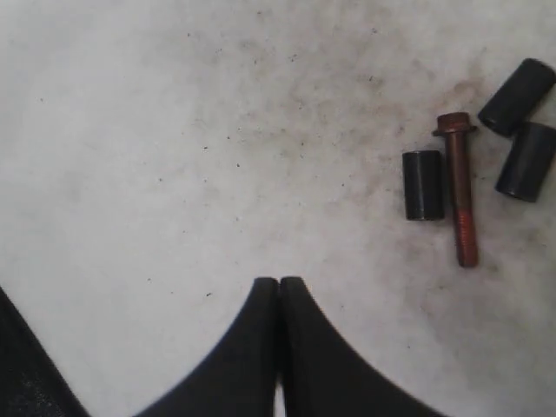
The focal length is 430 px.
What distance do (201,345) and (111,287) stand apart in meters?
0.076

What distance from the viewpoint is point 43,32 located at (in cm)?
31.9

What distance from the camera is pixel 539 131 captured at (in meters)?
0.191

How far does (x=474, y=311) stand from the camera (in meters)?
0.210

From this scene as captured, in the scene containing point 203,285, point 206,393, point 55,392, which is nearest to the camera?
point 206,393

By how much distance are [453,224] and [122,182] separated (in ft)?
0.683

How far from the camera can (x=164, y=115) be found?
0.279m

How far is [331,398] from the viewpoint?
0.064m

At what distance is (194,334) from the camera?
0.870 ft

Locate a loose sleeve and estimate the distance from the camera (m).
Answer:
(424, 184), 0.207 m

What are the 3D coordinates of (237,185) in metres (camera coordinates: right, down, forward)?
(-0.025, -0.002, 0.258)

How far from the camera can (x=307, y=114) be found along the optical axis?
0.245 m

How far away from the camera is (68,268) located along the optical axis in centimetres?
30.3

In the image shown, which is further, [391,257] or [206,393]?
[391,257]

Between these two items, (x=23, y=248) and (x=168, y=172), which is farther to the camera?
(x=23, y=248)

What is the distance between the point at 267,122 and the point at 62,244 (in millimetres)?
176

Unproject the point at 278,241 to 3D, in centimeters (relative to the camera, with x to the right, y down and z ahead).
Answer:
(-0.1, 3.1, 24.8)

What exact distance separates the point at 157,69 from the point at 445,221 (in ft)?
0.658
